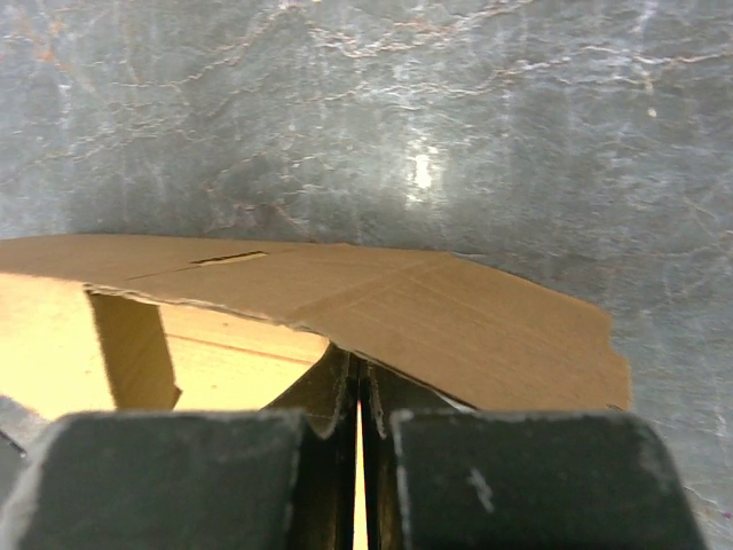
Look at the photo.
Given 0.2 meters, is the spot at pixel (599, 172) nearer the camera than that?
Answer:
yes
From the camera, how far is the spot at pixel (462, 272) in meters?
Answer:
0.134
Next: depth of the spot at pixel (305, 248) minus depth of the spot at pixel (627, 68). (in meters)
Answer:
0.048
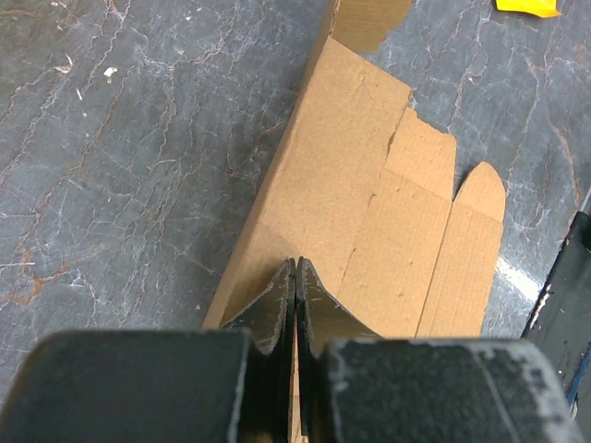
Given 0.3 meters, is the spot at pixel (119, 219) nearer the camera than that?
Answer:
yes
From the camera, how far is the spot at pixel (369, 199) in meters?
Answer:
0.170
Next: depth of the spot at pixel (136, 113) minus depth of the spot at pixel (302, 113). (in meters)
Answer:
0.063
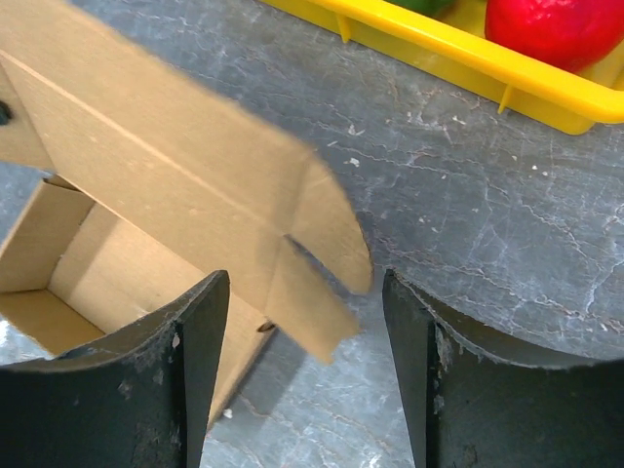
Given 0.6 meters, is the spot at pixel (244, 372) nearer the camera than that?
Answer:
yes
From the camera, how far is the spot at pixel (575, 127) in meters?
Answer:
0.226
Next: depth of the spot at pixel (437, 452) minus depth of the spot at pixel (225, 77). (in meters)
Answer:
-0.236
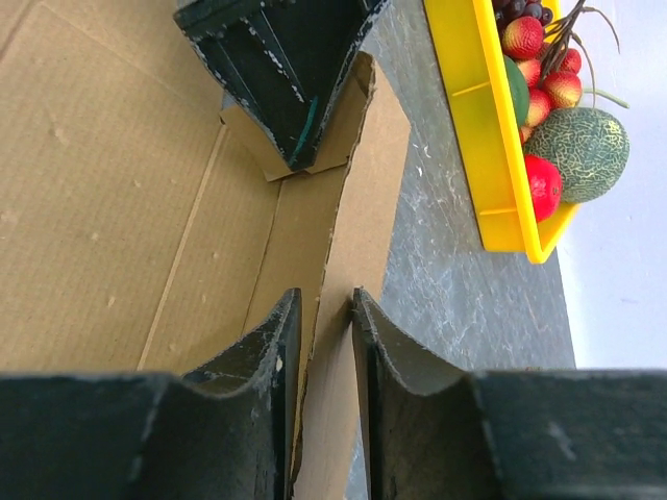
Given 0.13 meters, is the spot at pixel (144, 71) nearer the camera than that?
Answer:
no
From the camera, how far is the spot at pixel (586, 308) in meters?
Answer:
0.684
